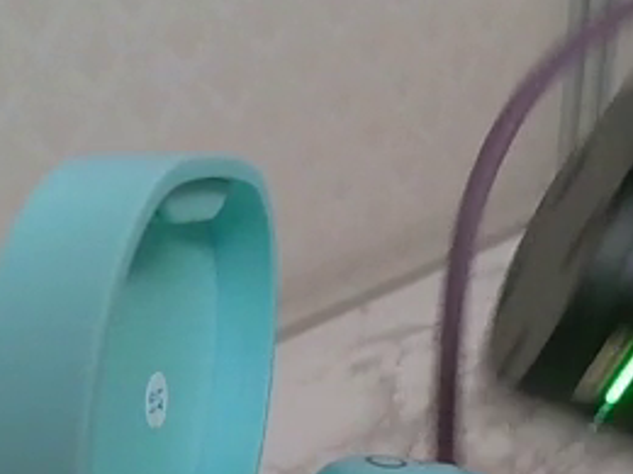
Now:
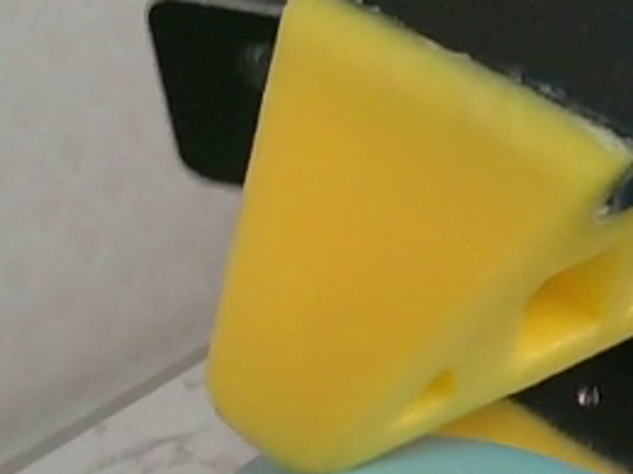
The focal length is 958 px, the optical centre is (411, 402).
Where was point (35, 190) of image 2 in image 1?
[336, 77]
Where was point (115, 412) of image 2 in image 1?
[377, 296]
